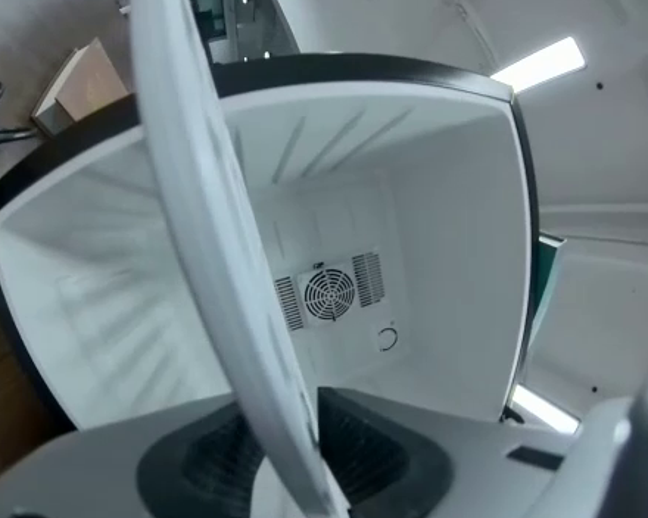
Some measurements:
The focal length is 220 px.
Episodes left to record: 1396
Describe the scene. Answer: A wrist or gripper camera looks into an open, white, box-like compartment with a round fan grille and slotted vents on its inner wall. A long pale curved piece crosses the view in front of it, with dark gripper parts at the bottom. Bright lights and a pale ceiling show on the right, and a brown box is at the upper left.
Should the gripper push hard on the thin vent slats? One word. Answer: No
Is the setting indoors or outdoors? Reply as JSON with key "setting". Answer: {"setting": "indoors"}
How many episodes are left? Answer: There are 1396 episodes left to record.
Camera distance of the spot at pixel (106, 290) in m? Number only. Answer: 0.161
